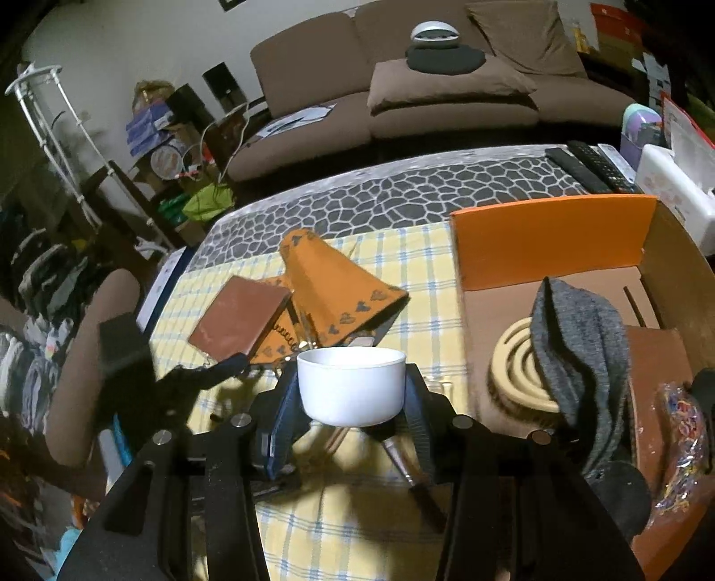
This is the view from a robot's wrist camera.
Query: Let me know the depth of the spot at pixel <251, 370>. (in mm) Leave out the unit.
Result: 281
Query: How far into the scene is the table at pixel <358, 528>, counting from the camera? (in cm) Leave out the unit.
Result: 15.6
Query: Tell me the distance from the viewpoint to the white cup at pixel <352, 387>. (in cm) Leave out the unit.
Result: 9.4
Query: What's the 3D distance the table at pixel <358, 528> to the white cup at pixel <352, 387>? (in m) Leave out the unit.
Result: 0.158
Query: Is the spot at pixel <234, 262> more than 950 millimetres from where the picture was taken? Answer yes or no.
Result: No.
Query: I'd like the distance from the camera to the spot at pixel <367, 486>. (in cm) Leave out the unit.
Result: 17.6
